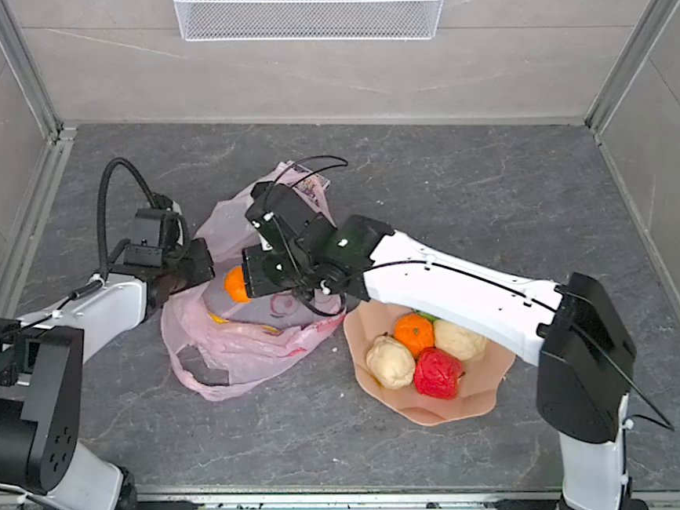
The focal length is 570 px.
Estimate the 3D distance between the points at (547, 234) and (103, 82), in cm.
92.7
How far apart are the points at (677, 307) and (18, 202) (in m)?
1.263
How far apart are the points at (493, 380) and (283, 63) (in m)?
0.690
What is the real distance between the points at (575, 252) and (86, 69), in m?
1.006
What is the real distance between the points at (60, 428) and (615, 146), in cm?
120.3
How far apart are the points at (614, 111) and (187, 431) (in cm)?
105.1
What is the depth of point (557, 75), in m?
1.182
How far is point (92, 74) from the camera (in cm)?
117.5
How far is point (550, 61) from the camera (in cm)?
115.7
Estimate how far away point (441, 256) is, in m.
0.564
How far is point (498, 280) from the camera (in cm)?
52.7
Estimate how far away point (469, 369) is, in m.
0.858
